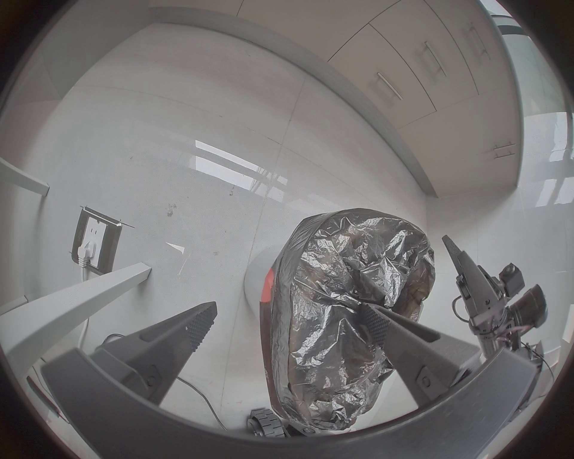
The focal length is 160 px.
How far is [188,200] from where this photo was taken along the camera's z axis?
0.289m

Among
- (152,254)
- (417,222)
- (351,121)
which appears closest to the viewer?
(152,254)

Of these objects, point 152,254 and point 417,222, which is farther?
point 417,222

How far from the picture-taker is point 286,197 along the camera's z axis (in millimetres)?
399

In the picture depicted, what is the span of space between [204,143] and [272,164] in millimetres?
176

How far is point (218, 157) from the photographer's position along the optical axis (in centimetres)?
32.2

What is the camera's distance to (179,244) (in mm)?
275

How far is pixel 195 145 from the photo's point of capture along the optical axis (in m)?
0.297

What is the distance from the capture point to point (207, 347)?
27.5 cm

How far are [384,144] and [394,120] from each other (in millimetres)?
178

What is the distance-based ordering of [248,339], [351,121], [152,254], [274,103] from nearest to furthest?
1. [152,254]
2. [248,339]
3. [274,103]
4. [351,121]

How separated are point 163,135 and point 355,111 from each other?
31.72 inches

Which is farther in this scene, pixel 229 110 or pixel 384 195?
pixel 384 195

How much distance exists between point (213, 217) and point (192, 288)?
0.157 metres

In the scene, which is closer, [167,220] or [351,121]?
[167,220]

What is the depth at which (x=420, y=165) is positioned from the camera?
30.12 inches

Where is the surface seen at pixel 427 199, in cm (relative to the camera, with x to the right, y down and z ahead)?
(119.8, -26.0, 102.6)

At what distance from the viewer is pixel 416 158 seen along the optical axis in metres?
0.730

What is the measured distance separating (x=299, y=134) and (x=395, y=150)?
0.726 meters

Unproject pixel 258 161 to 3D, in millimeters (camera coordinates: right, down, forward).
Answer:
(-70, -172, 368)

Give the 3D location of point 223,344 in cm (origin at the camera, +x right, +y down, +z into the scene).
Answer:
(-14.6, 26.7, 29.3)

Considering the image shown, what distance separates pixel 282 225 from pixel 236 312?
0.765ft

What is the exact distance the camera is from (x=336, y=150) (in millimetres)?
506
